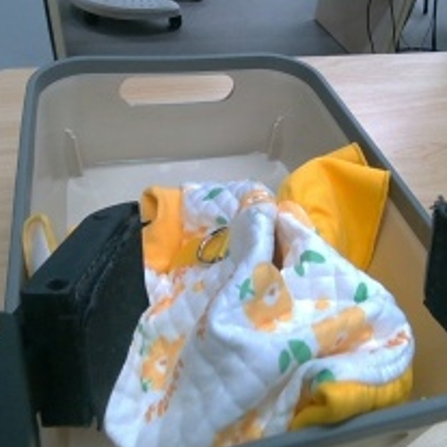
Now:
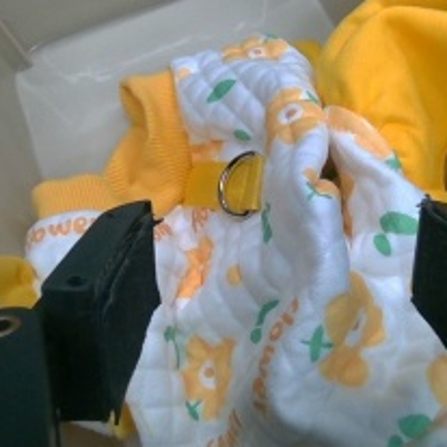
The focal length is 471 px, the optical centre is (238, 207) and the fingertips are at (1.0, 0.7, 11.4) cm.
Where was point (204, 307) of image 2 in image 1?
[171, 312]
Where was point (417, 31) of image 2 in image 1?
[340, 172]
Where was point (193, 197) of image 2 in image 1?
[177, 263]
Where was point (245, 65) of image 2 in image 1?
[232, 182]
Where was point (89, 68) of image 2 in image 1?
[123, 185]
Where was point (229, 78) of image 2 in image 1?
[220, 187]
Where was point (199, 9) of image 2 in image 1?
[209, 167]
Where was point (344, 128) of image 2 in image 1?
[286, 210]
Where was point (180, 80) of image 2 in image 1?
[186, 191]
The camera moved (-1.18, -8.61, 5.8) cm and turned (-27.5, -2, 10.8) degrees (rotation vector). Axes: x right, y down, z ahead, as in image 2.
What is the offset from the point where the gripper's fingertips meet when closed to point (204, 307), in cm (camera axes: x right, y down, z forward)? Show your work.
Match in image 1: (171, 312)
Lens distortion: small
Corrected for the turn = (171, 312) rotated by (27.5, 2, -10.8) degrees = (187, 92)
Shift in y = 92 − 307 = -215 px
Pixels from centre = 92 − 207 = -115 px
Depth = (focal length × move down − pixels from centre × move ahead) / shift = (471 × (-8.61) − (-115) × 5.8) / (-215) = (-4055.31 − (-667)) / (-215) = -3388.31 / (-215) = 15.8 cm
Right of the camera = (x − centre x) × depth / focal length = (204 − 238) × 15.8 / 471 = -1.1 cm
Down from the camera = (y − centre y) × depth / focal length = (307 − 207) × 15.8 / 471 = 3.4 cm
Offset = (right, down, depth) − fingertips = (-1.1, 3.4, 15.8) − (1.0, 0.7, 11.4) = (-2.1, 2.7, 4.4) cm
Between the fingers? no
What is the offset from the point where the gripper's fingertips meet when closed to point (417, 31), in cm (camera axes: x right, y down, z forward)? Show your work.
Match in image 1: (340, 172)
Lens distortion: small
Corrected for the turn = (340, 172) rotated by (27.5, 2, -10.8) degrees = (344, -111)
Shift in y = -111 − 31 = -142 px
Pixels from centre = -111 − 207 = -318 px
Depth = (focal length × move down − pixels from centre × move ahead) / shift = (471 × (-8.61) − (-318) × 5.8) / (-142) = (-4055.31 − (-1844.4)) / (-142) = -2210.91 / (-142) = 15.6 cm
Right of the camera = (x − centre x) × depth / focal length = (417 − 238) × 15.6 / 471 = 5.9 cm
Down from the camera = (y − centre y) × depth / focal length = (31 − 207) × 15.6 / 471 = -5.8 cm
Offset = (right, down, depth) − fingertips = (5.9, -5.8, 15.6) − (1.0, 0.7, 11.4) = (4.9, -6.5, 4.2) cm
Between the fingers? no
